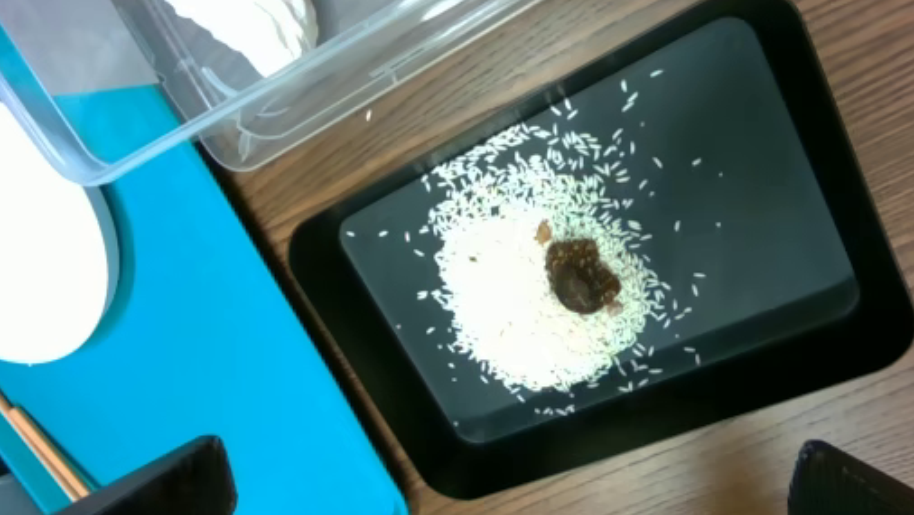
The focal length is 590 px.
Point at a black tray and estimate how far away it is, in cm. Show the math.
Location: (799, 324)
Endpoints: (372, 395), (852, 155)
Size in pixels = √((852 − 372)² + (395 − 155)²) = 537 px
Actual size ≈ 28.5 cm
Distance = focal length × actual size ÷ size in pixels = 590 × 28.5 ÷ 537 = 31.3 cm
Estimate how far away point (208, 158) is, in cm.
35.1
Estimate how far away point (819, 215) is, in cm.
29.1
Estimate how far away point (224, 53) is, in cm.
31.8
